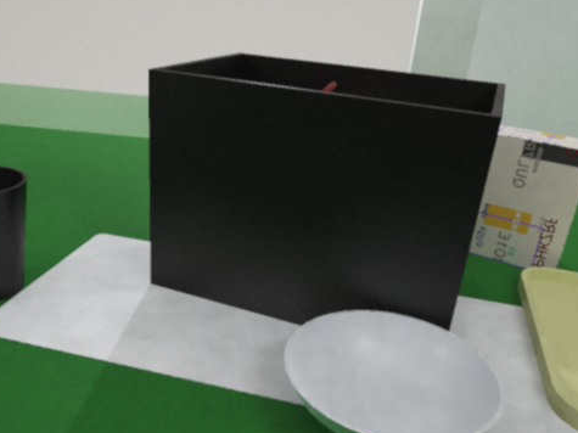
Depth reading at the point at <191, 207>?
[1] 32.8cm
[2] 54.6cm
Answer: 2
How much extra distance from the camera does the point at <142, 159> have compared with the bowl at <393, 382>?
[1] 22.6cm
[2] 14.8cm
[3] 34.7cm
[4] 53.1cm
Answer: 4
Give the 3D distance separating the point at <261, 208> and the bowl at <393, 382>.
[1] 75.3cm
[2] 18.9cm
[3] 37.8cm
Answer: 2
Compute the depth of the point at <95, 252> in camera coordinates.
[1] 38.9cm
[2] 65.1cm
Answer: 2
